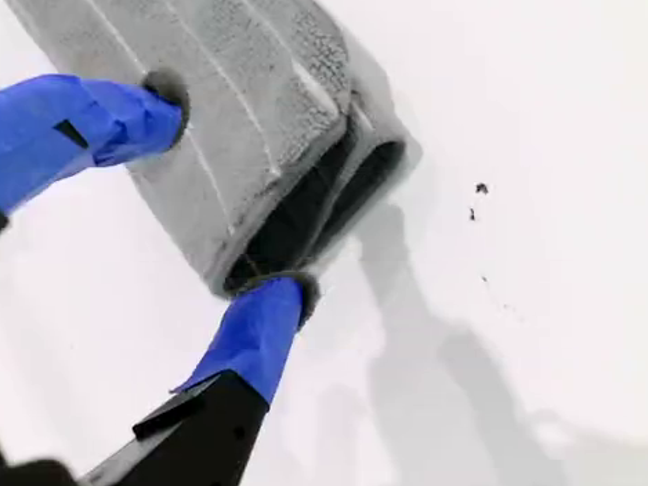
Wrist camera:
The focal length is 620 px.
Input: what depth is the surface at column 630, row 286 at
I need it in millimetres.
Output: The camera is 165 millimetres from the surface at column 630, row 286.
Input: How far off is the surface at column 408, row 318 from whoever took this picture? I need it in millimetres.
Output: 202 millimetres, roughly.
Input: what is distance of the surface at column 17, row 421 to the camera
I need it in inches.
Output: Close to 13.3 inches.
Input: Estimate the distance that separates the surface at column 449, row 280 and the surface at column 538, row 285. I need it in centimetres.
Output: About 2.7 centimetres.
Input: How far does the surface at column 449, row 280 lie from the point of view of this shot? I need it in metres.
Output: 0.194 metres from the camera.
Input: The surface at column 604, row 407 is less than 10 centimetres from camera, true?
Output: Nope.
